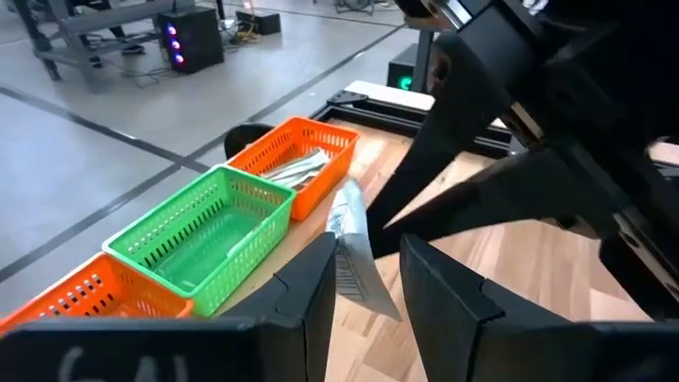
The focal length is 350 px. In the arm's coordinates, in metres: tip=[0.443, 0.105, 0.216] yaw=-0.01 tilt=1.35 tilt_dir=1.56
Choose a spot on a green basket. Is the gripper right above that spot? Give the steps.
Green basket: at (196, 244)
Where the gripper would land: (368, 297)
Offset right in the image ≈ -0.166 m
Offset up in the image ≈ 0.203 m
Image right, in the arm's axes = (cos(yaw), sin(yaw)) = (cos(-0.01), sin(-0.01)) = (1.000, -0.010)
Image up, in the arm's axes = (-sin(yaw), cos(yaw)) = (0.010, 1.000)
Move = offset right * image right + offset up * image up = -0.166 * (1.000, -0.010) + 0.203 * (0.010, 1.000) = (-0.164, 0.205) m
New position = tip + move = (0.443, 0.105) + (-0.164, 0.205) = (0.279, 0.310) m
Length of the move = sqrt((-0.164)^2 + 0.205^2) = 0.263 m
Lined up (within 0.02 m)? 0.263 >= 0.02, so no
